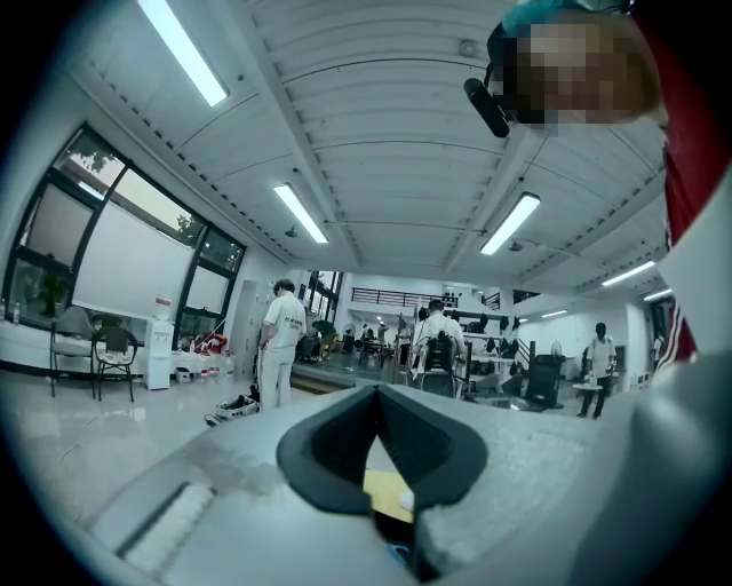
### Which one is closer up, the spot at pixel (296, 239) or the spot at pixel (277, 402)?
[A] the spot at pixel (277, 402)
[B] the spot at pixel (296, 239)
[A] the spot at pixel (277, 402)

### Which one is closer up, the spot at pixel (332, 210) or the spot at pixel (318, 174)?
[A] the spot at pixel (332, 210)
[B] the spot at pixel (318, 174)
[B] the spot at pixel (318, 174)

### Which one is closer up, the spot at pixel (469, 164) or the spot at pixel (478, 382)?
[A] the spot at pixel (469, 164)
[B] the spot at pixel (478, 382)
[A] the spot at pixel (469, 164)

### What's the length of the vector from the spot at pixel (478, 382) to the spot at pixel (244, 159)?
[A] 9.82 m
[B] 4.47 m
[B] 4.47 m

### How far does the camera sit from the spot at pixel (244, 159)?
[A] 1.01 m
[B] 1.43 m
[B] 1.43 m

